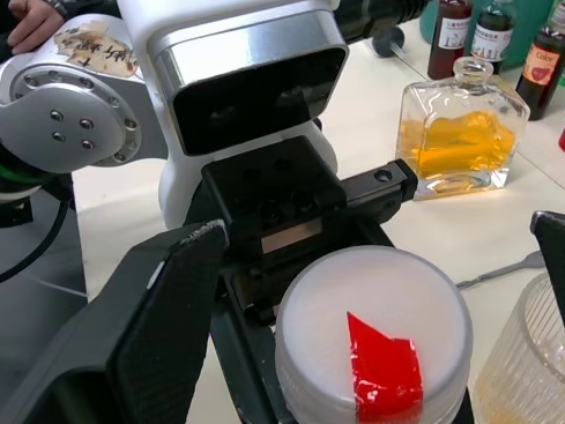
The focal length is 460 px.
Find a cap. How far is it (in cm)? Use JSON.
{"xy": [380, 295], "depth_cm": 9.3}
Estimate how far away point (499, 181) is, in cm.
40.1
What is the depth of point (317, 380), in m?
0.081
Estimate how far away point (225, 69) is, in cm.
9.1
